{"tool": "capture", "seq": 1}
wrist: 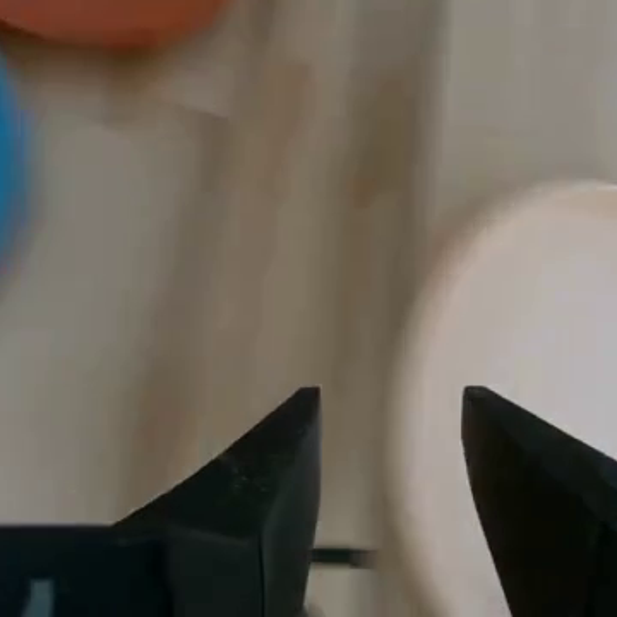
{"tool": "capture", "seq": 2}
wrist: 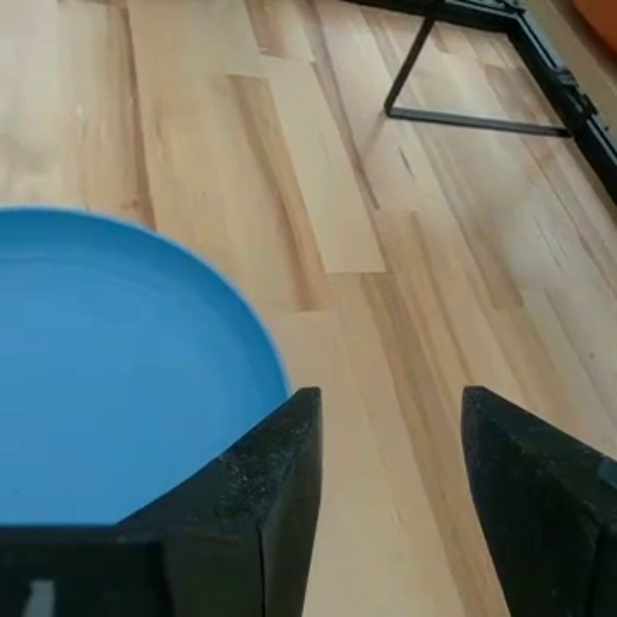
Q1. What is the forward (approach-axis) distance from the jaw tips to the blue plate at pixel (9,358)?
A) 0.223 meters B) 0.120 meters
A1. B

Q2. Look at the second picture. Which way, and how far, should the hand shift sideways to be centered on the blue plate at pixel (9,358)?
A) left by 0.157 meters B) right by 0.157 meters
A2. A

